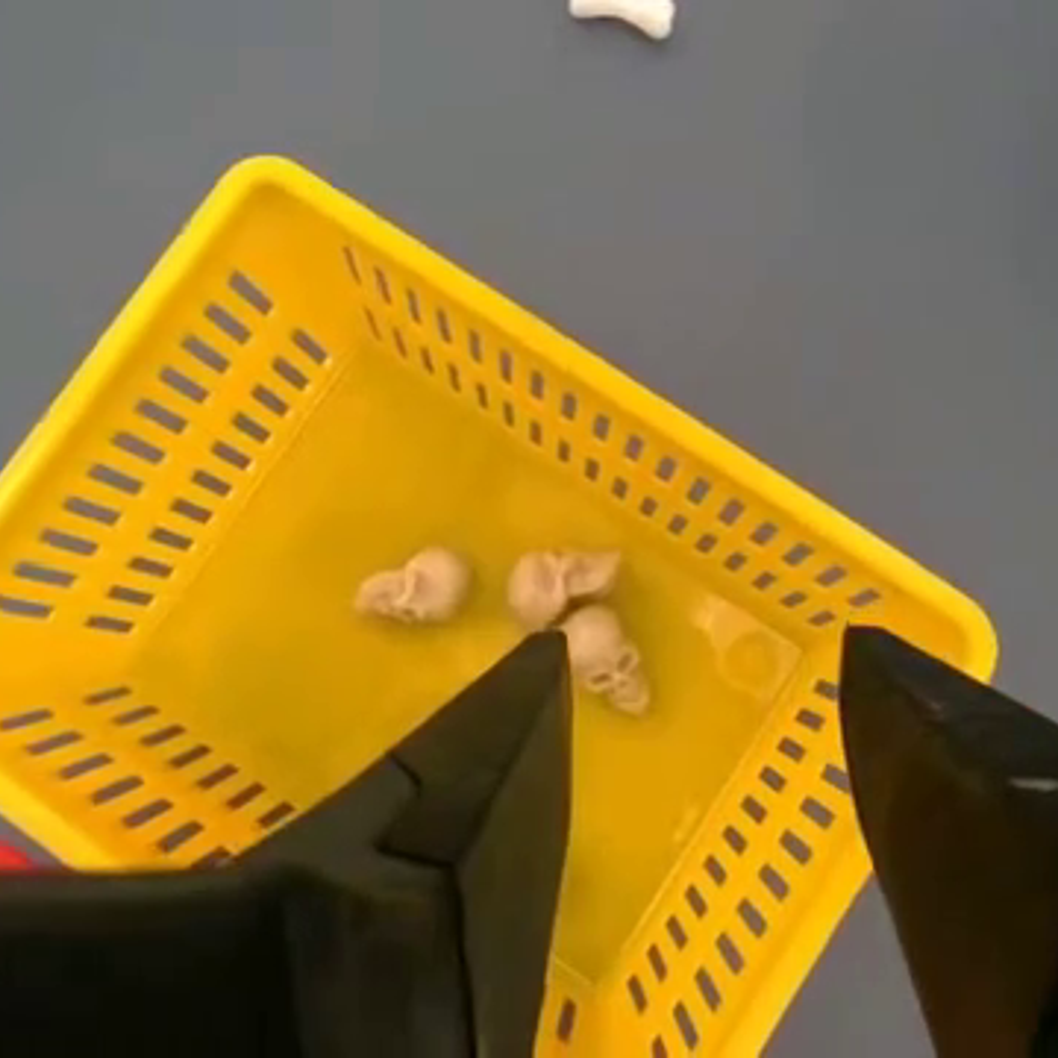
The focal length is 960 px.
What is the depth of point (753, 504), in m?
0.16
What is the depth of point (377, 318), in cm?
19.7
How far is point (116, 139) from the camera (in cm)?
22.8
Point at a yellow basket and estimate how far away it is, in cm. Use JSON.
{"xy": [86, 559], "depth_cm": 17.8}
